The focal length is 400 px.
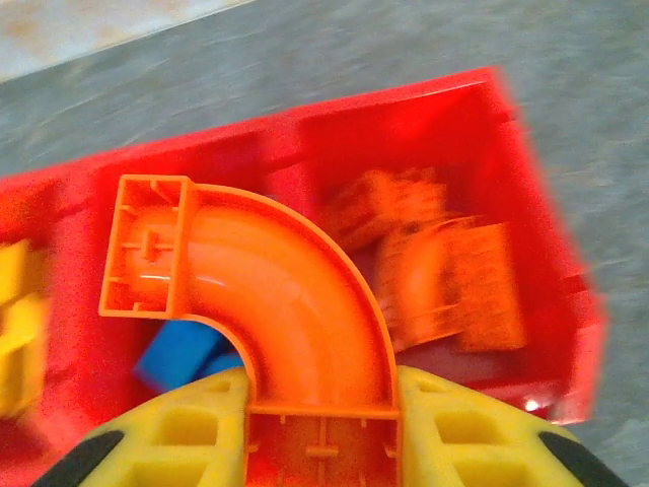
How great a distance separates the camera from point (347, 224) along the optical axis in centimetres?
24.4

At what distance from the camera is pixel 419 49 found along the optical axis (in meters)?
0.33

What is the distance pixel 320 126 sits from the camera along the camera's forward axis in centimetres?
22.0

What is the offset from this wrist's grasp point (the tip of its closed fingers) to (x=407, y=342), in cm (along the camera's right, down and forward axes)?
(4.2, 2.1, 12.3)

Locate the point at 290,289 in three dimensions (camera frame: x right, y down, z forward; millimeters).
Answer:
(-8, 11, 85)

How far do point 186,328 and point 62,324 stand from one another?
2.39 inches

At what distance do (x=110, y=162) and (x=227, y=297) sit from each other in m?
0.18

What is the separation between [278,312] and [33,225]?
0.857ft

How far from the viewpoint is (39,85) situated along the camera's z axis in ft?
1.24

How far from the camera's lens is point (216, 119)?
329 mm

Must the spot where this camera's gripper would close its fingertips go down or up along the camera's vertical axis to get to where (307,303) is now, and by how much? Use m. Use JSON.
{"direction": "up", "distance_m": 0.022}

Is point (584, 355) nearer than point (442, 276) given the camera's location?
Yes

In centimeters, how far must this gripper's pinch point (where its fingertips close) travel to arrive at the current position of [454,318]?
14.3

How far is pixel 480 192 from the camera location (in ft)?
0.79

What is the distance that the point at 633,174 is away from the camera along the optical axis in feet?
0.85

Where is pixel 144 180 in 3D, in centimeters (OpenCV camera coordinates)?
(-4.1, -1.3, 8.8)

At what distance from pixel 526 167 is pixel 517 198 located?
0.01m

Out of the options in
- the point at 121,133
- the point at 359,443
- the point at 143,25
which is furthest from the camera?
the point at 143,25

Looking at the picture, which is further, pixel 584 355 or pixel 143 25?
pixel 143 25

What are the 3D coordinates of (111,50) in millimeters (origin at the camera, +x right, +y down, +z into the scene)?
(-212, -185, 382)

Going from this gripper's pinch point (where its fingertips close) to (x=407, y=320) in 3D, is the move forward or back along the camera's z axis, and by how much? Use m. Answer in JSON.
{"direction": "forward", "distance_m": 0.121}

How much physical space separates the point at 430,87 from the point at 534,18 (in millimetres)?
184

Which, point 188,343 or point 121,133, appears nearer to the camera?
point 188,343

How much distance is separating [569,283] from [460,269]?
0.06 meters

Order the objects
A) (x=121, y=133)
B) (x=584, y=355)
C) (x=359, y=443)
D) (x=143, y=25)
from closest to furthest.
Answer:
(x=359, y=443), (x=584, y=355), (x=121, y=133), (x=143, y=25)

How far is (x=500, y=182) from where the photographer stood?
20.9 cm

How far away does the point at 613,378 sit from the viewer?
21.6 cm
